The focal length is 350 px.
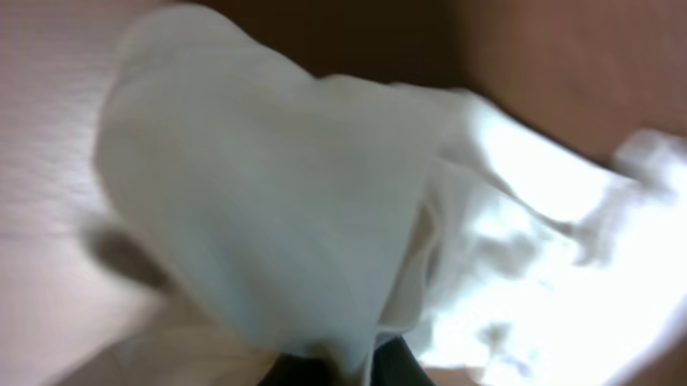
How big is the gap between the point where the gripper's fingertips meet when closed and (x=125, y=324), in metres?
0.119

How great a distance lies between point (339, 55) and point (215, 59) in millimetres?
47

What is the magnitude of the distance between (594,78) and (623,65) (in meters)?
0.021

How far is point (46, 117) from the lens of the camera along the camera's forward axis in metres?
0.112

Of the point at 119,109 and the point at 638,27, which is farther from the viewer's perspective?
the point at 638,27

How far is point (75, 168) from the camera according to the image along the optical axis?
12.2cm

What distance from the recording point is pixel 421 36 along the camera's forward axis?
146 millimetres

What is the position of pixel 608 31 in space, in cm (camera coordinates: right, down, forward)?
(13.7, -8.5, 18.1)

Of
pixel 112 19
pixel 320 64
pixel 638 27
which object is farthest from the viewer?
pixel 638 27

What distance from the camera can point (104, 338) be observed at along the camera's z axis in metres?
0.156

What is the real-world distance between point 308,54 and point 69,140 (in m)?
0.089

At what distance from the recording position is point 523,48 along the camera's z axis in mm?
167

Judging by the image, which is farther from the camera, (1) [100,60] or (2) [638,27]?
(2) [638,27]

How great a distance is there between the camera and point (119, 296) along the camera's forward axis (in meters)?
0.149

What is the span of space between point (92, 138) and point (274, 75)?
67 millimetres

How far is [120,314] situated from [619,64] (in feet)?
0.945

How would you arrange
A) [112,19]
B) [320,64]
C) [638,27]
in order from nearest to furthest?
1. [112,19]
2. [320,64]
3. [638,27]

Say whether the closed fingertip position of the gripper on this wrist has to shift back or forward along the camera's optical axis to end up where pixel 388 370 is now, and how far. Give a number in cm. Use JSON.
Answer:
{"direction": "back", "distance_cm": 3.7}

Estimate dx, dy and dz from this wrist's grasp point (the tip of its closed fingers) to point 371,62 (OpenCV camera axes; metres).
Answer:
(0.011, -0.088, 0.048)

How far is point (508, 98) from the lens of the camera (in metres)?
0.177

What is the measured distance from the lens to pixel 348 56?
0.455 ft

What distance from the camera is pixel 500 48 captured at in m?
0.162

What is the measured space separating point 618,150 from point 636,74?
0.049 m

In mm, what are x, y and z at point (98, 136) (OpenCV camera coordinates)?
(-86, -20, 120)

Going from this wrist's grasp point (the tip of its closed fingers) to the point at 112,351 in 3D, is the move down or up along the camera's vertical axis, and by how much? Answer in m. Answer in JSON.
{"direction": "down", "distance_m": 0.039}

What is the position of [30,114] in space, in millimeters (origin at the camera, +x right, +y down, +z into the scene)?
(-101, -26, 111)
